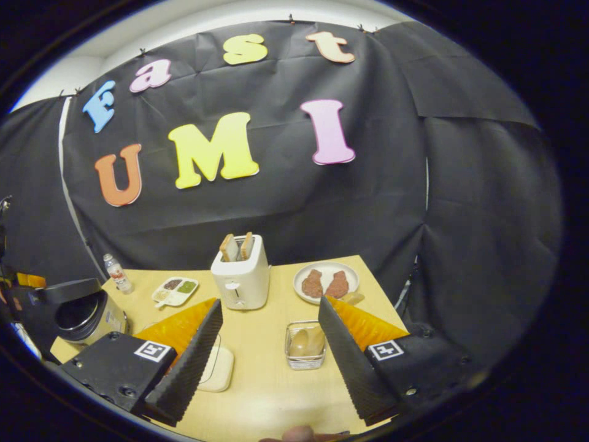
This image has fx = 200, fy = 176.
Query: Find a divided dish. Give the pixel, then the depth in inches. If it isn't there, say N/A.
Result: (175, 292), 21.8 in
Query: Locate a small bottle with one point. If it isn't there, say N/A.
Result: (117, 273)
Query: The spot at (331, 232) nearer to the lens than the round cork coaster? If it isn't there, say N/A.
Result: N/A
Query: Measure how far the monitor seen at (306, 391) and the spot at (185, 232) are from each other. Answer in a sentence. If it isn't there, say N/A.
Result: N/A
